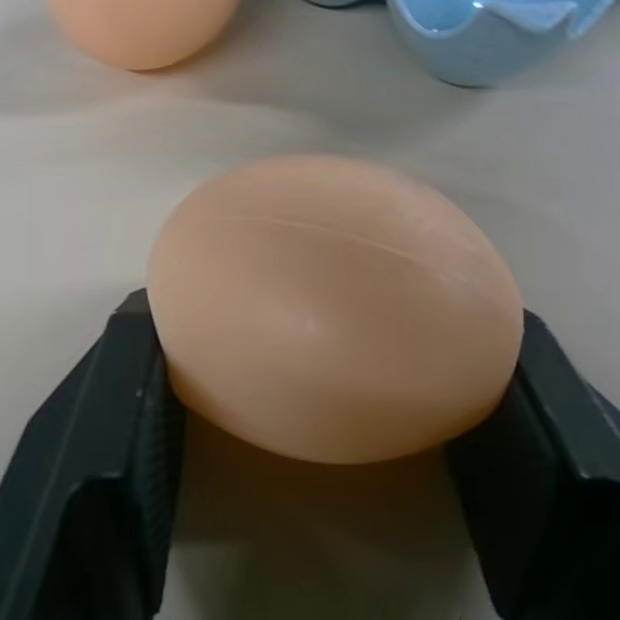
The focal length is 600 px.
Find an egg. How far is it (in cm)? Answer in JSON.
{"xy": [337, 311], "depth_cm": 6.6}
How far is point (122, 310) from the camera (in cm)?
7.8
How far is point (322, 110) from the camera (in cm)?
14.0
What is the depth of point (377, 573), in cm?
7.4
